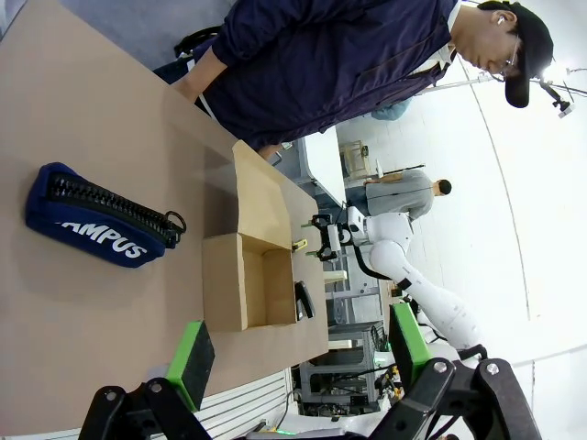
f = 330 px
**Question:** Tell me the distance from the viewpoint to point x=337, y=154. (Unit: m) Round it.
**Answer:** 1.77 m

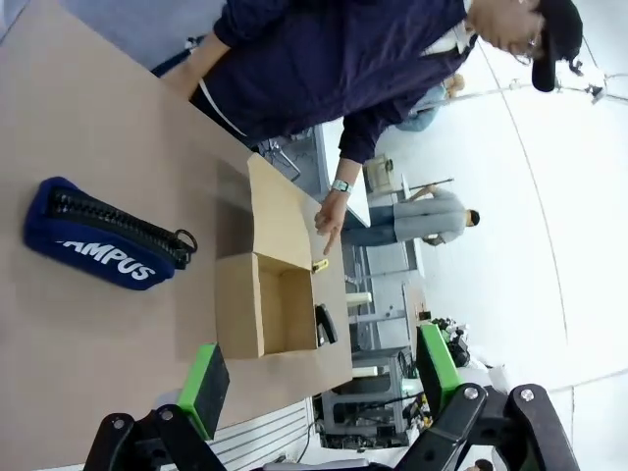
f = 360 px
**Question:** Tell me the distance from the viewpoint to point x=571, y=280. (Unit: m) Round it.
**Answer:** 3.23 m

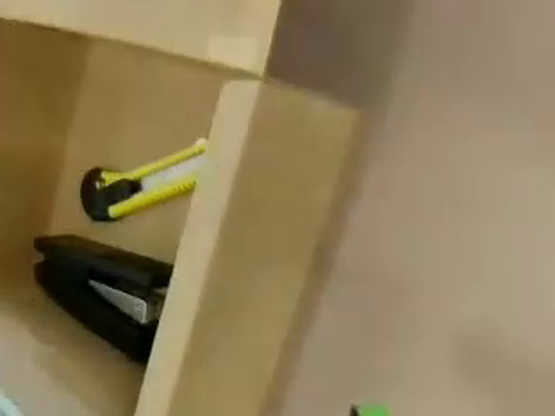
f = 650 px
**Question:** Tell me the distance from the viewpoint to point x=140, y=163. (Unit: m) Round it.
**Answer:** 0.41 m

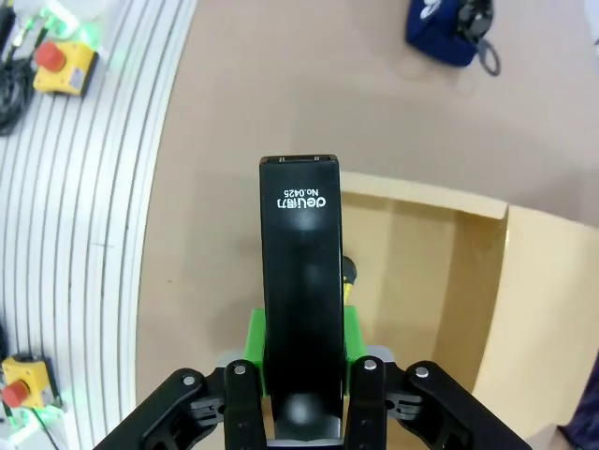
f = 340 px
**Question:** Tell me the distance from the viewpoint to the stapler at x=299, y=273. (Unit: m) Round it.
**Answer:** 0.11 m

